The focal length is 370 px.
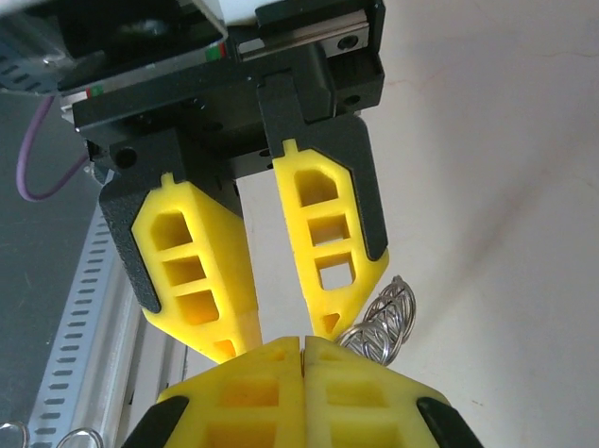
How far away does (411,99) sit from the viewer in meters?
0.43

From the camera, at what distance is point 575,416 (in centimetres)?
25.4

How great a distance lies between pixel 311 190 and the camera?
0.348 feet

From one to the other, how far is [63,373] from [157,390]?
0.09 meters

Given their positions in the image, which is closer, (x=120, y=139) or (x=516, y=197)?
(x=120, y=139)

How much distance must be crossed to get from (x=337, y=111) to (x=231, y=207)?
52mm

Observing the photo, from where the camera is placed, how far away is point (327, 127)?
98mm

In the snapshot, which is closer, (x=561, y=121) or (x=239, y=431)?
(x=239, y=431)

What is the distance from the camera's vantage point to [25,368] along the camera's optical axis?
1.083 ft

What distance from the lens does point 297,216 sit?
0.326 feet

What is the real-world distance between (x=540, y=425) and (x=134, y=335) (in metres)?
0.33

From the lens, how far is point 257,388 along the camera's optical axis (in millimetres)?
72

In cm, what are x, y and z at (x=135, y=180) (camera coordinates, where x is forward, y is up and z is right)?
(10.2, 1.2, -4.5)

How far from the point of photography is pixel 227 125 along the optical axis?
0.12m

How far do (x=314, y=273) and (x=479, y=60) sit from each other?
456 millimetres

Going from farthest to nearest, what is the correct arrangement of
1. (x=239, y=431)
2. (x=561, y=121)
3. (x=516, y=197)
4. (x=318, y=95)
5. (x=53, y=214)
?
1. (x=53, y=214)
2. (x=561, y=121)
3. (x=516, y=197)
4. (x=318, y=95)
5. (x=239, y=431)

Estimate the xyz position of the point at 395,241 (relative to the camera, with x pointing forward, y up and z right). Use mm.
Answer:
(340, -16, 88)

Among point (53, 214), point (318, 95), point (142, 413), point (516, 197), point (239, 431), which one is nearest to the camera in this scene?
point (239, 431)

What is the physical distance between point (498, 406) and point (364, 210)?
24.6 centimetres

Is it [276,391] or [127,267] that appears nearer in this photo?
[276,391]

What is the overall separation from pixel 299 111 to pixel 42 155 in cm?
50.2

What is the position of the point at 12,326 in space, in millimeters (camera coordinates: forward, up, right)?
(353, -99, -276)

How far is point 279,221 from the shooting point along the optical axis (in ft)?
1.22
